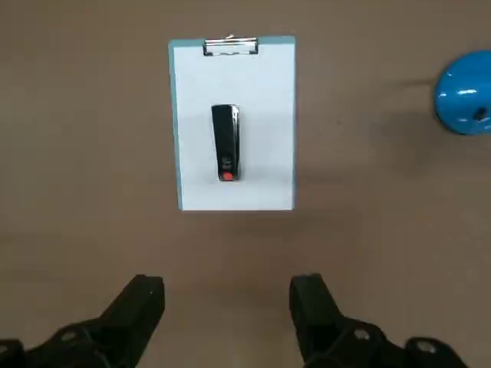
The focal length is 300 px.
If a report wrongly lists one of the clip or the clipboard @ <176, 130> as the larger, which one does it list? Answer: the clip
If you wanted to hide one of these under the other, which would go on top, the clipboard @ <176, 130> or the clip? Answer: the clipboard
